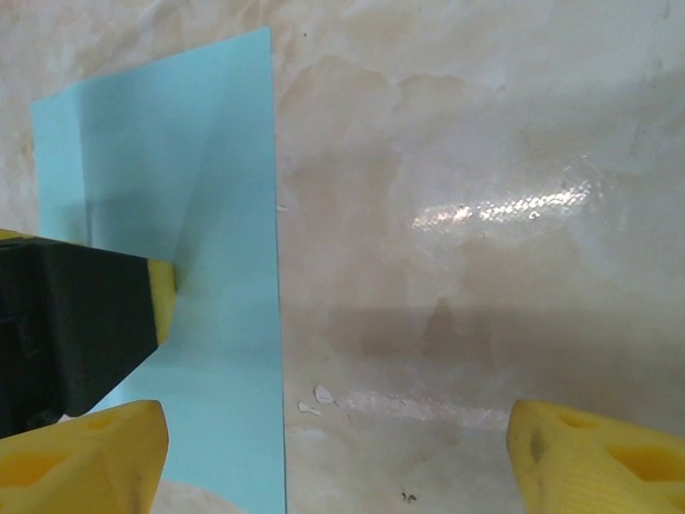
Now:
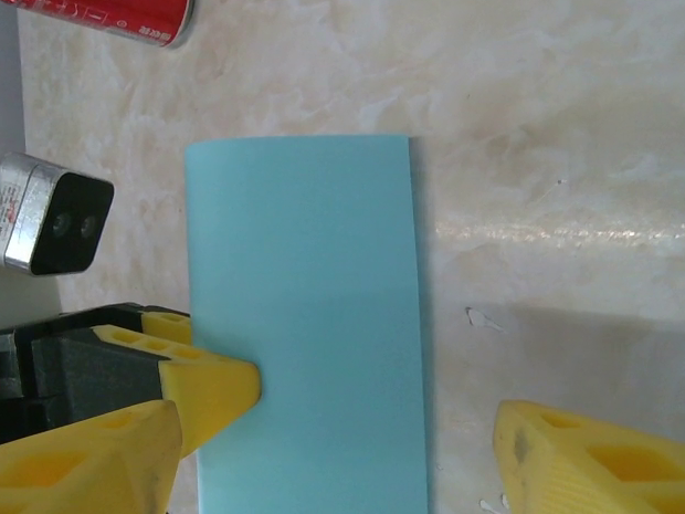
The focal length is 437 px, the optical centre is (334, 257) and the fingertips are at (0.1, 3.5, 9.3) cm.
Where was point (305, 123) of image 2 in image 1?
[95, 49]
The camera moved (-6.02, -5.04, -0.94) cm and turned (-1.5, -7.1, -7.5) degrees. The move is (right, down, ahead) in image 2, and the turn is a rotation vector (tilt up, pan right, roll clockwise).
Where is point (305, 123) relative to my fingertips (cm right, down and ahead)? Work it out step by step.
Match in image 1: (95, 49)
Lens distortion: small
Without the rotation = (95, 49) rotated by (1.5, 7.1, 7.5) degrees = (186, 21)
Shift in x = 186 - 305 = -119 px
Pixels from centre = 186 - 334 = -148 px
Depth = (focal length * move right - pixels from centre * move ahead) / shift = (437 * (-6.02) - (-148) * (-0.94)) / (-119) = (-2630.74 - 139.12) / (-119) = -2769.86 / (-119) = 23.3 cm
Right of the camera = (x - centre x) * depth / focal length = (305 - 334) * 23.3 / 437 = -1.5 cm
Down from the camera = (y - centre y) * depth / focal length = (123 - 257) * 23.3 / 437 = -7.1 cm
Offset = (right, down, depth) - fingertips = (-1.5, -7.1, 23.3) - (0.1, 3.5, 9.3) = (-1.6, -10.6, 14.0) cm
Between the fingers? no
